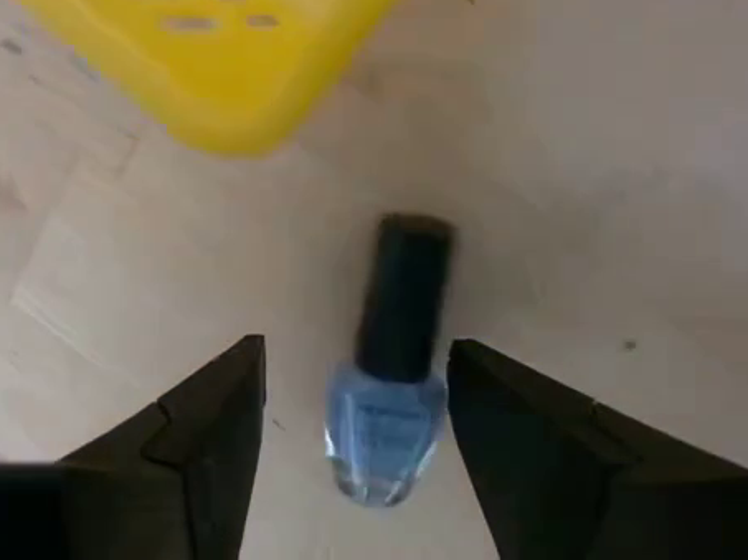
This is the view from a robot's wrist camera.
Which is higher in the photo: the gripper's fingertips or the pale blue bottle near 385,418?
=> the gripper's fingertips
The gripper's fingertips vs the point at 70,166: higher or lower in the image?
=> lower
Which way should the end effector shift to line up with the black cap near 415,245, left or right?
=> right
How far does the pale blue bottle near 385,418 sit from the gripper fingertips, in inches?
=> 0.7
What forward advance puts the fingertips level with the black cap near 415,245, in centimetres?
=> 0.9
